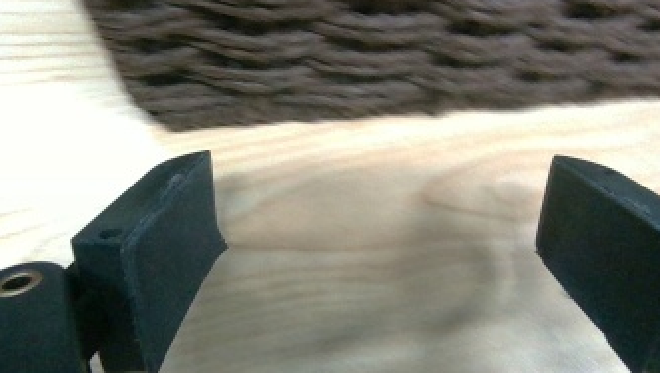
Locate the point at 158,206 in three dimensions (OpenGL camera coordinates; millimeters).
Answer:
(-29, -3, -73)

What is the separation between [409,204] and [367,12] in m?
0.051

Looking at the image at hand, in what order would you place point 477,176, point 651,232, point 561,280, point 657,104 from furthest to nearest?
1. point 657,104
2. point 477,176
3. point 561,280
4. point 651,232

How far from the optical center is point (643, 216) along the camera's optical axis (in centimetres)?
6.9

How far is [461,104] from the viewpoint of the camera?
13.1 centimetres

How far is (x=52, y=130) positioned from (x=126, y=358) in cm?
8.0

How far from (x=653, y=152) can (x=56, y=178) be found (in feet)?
0.575

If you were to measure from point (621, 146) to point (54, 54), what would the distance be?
179mm

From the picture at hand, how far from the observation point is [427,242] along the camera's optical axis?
0.114m

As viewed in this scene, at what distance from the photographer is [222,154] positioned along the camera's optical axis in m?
0.121

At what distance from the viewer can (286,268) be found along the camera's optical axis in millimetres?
107

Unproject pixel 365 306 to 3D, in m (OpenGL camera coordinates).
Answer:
(0.009, -0.028, -0.105)

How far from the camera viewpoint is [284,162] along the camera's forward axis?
0.121 metres

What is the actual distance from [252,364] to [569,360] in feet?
0.243

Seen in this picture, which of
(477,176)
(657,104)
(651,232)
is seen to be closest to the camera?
(651,232)

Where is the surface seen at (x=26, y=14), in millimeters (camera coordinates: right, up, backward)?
(-98, 56, -139)

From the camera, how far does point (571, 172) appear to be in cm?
8.5

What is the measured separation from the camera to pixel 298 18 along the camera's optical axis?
3.81 inches

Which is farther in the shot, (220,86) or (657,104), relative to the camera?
(657,104)

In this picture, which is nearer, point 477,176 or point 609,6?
point 609,6

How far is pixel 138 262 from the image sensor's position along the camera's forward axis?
0.066 metres

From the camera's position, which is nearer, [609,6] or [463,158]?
[609,6]
